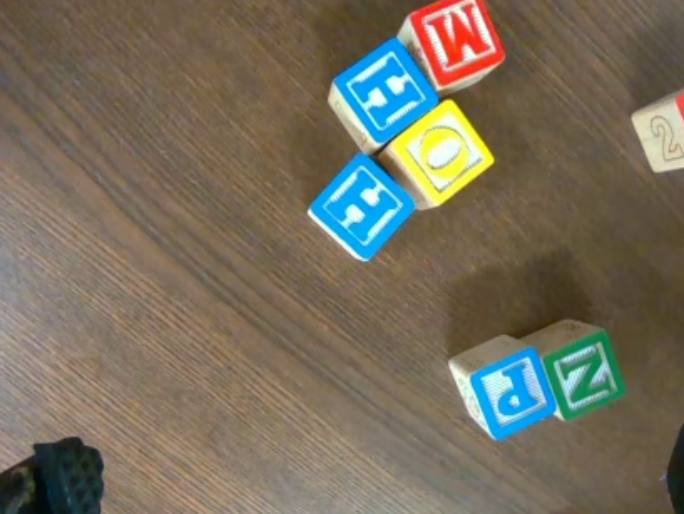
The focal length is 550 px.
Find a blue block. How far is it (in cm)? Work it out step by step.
Location: (510, 387)
Edge pixels: (480, 408), (546, 379)
Apparent size = √((546 − 480)² + (408 − 379)²) = 72 px
Real size ≈ 2.9 cm
Distance from the camera = focal length × real size ÷ apparent size = 550 × 2.9 ÷ 72 = 22.2 cm
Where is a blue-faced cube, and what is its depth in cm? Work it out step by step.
Location: (362, 208)
Edge pixels: (335, 238), (390, 177)
Apparent size = √((390 − 335)² + (238 − 177)²) = 82 px
Real size ≈ 3.1 cm
Distance from the camera = focal length × real size ÷ apparent size = 550 × 3.1 ÷ 82 = 20.8 cm
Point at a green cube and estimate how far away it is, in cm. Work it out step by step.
Location: (574, 347)
Edge pixels: (559, 322), (595, 408)
Apparent size = √((595 − 559)² + (408 − 322)²) = 93 px
Real size ≈ 4.0 cm
Distance from the camera = focal length × real size ÷ apparent size = 550 × 4.0 ÷ 93 = 23.7 cm
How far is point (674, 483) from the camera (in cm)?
8.7
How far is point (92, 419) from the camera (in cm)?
22.5
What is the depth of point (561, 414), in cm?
22.1
